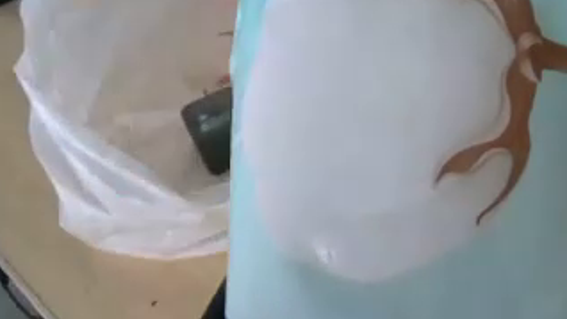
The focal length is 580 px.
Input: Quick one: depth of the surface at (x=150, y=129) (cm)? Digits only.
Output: 52
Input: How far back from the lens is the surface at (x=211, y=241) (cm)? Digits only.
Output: 37
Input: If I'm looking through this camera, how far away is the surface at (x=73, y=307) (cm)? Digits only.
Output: 41
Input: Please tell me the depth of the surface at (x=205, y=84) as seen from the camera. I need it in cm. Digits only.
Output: 59
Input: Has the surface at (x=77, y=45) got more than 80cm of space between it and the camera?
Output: no
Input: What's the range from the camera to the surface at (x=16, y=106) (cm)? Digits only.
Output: 75
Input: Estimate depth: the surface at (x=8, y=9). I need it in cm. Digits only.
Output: 114
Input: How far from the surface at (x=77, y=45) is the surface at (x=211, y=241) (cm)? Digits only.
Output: 20
